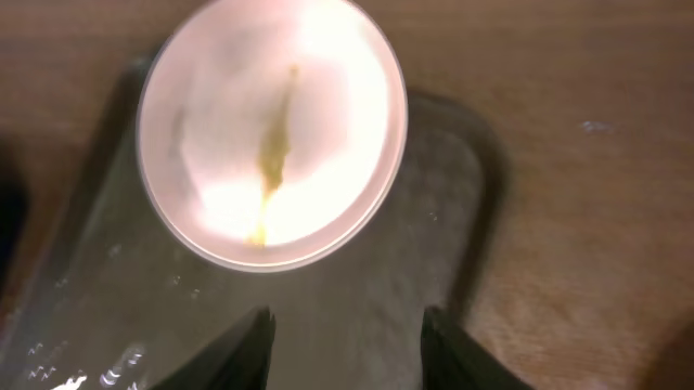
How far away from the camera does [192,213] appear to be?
0.254 m

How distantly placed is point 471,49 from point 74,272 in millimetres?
346

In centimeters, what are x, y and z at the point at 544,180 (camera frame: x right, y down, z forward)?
(12.8, -0.8, 22.2)

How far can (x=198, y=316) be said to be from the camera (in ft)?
0.813

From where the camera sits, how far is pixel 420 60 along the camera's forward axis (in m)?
0.254

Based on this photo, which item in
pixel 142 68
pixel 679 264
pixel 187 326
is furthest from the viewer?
pixel 142 68

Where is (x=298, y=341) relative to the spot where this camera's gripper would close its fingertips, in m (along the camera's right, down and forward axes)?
(-0.030, 0.063, 0.136)

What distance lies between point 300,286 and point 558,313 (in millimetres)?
160

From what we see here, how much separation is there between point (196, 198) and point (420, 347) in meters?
0.184

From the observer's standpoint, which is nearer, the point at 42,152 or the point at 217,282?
the point at 217,282

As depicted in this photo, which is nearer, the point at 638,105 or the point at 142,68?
the point at 638,105

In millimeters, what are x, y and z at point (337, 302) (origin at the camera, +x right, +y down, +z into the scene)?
(-4, 72, 231)

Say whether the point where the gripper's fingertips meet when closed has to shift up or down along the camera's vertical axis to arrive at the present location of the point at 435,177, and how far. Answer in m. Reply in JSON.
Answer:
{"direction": "up", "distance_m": 0.046}

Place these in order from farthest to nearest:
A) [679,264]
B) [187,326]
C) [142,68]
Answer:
1. [142,68]
2. [187,326]
3. [679,264]

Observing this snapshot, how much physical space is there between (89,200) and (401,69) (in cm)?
27.0

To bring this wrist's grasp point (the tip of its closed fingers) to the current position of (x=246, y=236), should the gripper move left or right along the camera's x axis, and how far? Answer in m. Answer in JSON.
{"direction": "left", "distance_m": 0.067}

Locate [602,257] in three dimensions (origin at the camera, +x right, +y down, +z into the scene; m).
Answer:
(0.154, 0.038, 0.208)

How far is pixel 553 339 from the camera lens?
0.671 feet

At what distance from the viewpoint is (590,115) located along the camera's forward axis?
22.4cm

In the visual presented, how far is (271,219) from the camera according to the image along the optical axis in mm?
244

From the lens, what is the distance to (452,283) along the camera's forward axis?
22.0 cm

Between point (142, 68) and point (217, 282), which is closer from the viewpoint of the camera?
point (217, 282)

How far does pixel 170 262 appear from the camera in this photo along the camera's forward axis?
260 millimetres

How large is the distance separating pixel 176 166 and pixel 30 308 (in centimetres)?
16.5

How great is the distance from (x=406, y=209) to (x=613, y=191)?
0.413 feet

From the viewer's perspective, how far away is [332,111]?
0.822 ft

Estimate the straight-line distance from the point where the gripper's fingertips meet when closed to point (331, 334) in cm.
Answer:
14.5
